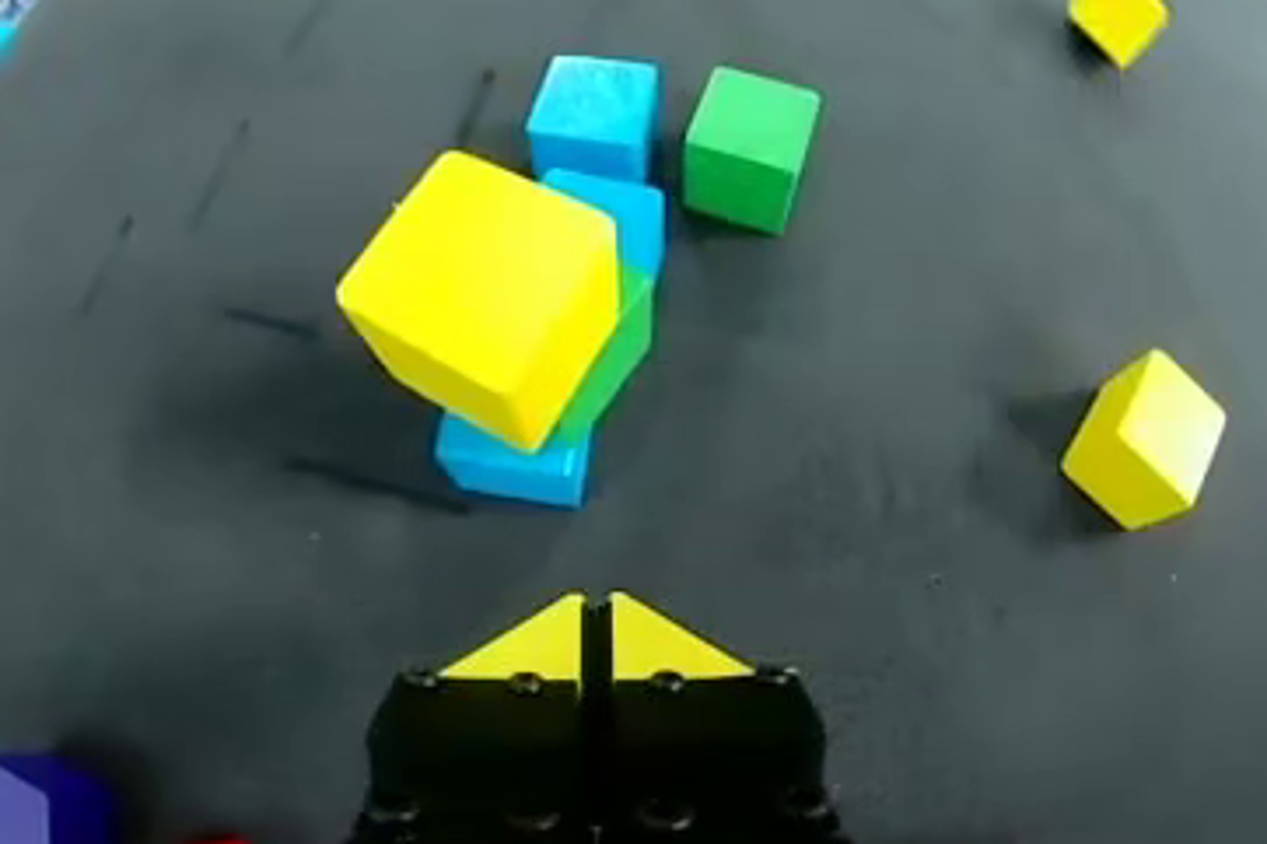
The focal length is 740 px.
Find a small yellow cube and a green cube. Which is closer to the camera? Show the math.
Small yellow cube: pixel (1114, 8), depth ≈ 20.5 cm
Green cube: pixel (750, 131), depth ≈ 18.1 cm
Comparison: 18.1 < 20.5
Answer: green cube
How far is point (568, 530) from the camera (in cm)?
17.2
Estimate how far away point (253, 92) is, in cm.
24.4
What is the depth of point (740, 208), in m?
0.196
